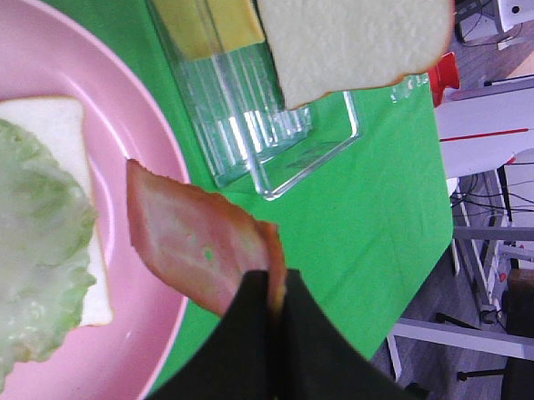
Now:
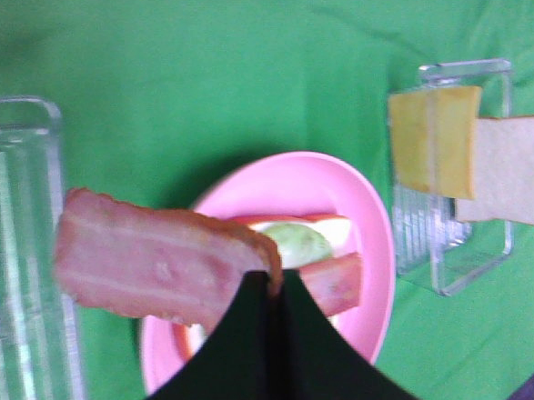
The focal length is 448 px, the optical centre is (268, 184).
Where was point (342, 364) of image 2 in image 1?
on the gripper
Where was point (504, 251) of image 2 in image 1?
[353, 134]
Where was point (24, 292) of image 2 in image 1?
out of view
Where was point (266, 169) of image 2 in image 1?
out of view
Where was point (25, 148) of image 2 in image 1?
out of view
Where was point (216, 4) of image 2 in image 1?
out of view
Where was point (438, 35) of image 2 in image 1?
out of view
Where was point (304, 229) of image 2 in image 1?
out of view
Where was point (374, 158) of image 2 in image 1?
[128, 22]
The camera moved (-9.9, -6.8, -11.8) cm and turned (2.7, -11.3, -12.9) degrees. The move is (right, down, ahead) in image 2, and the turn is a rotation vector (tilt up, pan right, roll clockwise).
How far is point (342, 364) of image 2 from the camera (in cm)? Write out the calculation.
Match in image 1: it moves with the camera, so can't triangulate
Depth ≈ 7.5 cm
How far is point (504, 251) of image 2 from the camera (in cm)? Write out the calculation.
Match in image 1: (353, 134)
Lens distortion: small
Without the rotation = (353, 134) rotated by (-2.7, 11.3, 12.9) degrees = (456, 184)
Disparity in y = 184 - 251 = -67 px
Pixels from centre = 184 - 184 = 0 px
Depth = (focal length · move down - pixels from centre · move ahead) / disparity = (448 · (-6.8) - 0 · (-11.8)) / (-67) = (-3046.4 - 0) / (-67) = -3046.4 / (-67) = 45.5 cm
